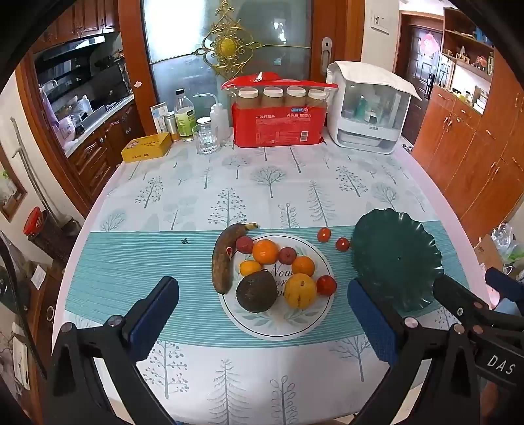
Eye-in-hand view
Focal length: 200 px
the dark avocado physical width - 2.4 inches
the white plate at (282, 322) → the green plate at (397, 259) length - 10.4 inches
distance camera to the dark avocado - 10.8 inches
